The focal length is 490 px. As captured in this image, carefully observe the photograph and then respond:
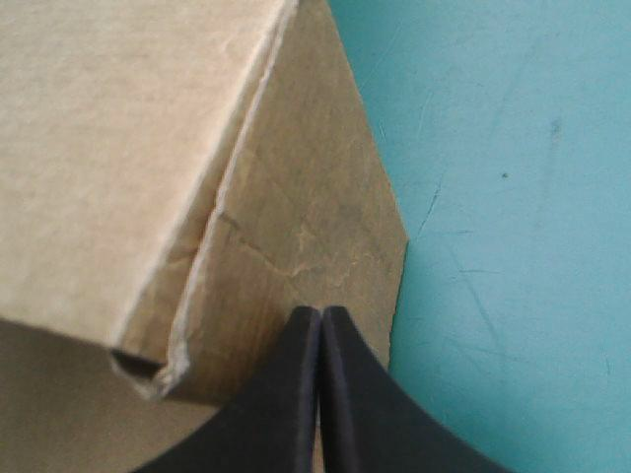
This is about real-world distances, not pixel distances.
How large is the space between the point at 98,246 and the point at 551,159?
241 mm

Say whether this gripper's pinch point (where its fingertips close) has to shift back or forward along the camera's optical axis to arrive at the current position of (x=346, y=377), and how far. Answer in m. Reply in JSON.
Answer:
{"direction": "back", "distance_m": 0.037}

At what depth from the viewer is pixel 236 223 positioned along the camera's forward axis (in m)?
0.093

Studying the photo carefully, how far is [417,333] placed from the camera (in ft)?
0.823

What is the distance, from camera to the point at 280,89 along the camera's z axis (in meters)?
0.102

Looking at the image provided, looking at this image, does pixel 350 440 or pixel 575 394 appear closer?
pixel 350 440

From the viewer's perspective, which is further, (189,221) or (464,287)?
(464,287)

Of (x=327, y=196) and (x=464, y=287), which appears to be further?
(x=464, y=287)

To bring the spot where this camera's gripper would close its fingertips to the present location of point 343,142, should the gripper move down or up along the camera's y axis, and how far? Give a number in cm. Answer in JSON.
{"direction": "up", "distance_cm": 5.3}

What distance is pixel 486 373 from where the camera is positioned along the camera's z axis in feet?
0.769

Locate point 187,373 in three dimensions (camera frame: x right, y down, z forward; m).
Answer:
(-0.022, 0.028, 0.085)

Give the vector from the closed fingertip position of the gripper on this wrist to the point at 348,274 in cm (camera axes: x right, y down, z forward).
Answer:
(1.0, -1.1, 4.5)

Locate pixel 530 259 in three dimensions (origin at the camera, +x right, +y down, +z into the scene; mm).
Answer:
(108, 23, 246)

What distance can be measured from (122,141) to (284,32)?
39mm

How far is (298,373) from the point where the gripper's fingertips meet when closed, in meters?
0.037

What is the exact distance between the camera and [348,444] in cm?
6.6

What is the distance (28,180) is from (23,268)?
0.061ft

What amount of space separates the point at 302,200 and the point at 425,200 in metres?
0.165

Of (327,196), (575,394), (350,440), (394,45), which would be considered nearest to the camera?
(350,440)

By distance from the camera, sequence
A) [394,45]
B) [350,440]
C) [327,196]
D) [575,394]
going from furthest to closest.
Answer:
[394,45] > [575,394] > [327,196] > [350,440]

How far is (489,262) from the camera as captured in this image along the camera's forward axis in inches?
9.90

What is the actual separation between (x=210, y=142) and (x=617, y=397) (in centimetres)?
22.0

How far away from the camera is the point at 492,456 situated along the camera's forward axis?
8.79 inches

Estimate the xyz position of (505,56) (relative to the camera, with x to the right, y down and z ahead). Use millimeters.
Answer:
(110, -91, 284)

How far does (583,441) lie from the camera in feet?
0.701

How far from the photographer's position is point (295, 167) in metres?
0.114
